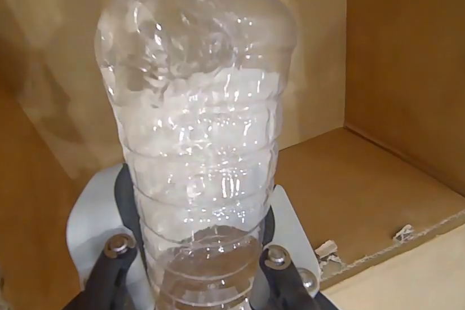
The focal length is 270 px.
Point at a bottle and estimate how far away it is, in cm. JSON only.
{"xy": [195, 43], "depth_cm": 7.3}
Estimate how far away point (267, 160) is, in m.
0.10
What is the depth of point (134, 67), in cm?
7.8
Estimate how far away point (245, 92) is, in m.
0.08
